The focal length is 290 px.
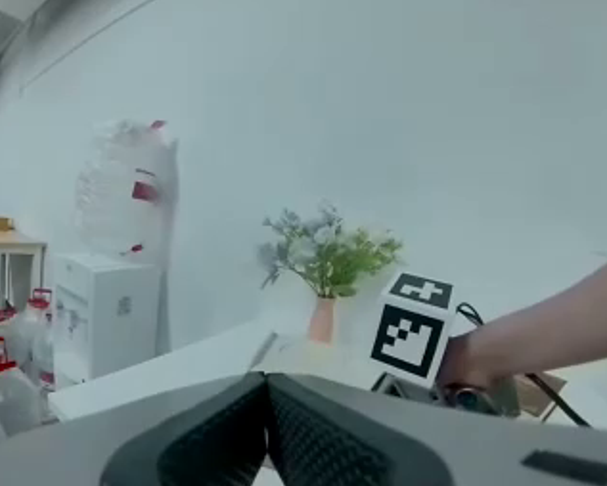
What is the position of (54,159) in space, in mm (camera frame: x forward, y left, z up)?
(1439, 1611, 541)

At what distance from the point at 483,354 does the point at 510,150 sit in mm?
616

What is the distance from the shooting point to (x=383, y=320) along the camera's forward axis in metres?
0.248

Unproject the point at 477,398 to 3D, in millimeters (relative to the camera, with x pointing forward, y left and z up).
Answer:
(236, -163, -144)

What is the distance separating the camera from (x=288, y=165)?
834mm

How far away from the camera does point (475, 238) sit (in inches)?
25.92

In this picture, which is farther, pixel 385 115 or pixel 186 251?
pixel 186 251

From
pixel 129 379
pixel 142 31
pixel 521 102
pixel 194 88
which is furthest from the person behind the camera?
pixel 142 31

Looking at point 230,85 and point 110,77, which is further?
point 110,77

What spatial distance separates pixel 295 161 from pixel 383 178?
0.842 ft

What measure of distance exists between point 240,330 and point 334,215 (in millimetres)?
375

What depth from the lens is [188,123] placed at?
98.0cm

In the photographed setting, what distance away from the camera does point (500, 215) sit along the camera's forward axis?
0.636m

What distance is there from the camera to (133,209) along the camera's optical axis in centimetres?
88.7

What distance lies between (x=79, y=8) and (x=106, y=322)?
2.528 m

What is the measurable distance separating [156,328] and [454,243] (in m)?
1.039

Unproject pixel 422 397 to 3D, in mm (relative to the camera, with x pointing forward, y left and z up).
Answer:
(232, -105, -133)

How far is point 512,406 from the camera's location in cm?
23.1

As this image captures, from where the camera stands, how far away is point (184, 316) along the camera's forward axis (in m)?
0.979

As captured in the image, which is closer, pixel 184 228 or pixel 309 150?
pixel 309 150

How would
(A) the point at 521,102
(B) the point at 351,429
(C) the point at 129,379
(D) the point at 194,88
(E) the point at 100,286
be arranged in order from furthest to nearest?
1. (D) the point at 194,88
2. (E) the point at 100,286
3. (A) the point at 521,102
4. (C) the point at 129,379
5. (B) the point at 351,429

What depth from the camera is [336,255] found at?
0.572m

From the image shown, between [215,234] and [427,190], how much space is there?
65.3 cm
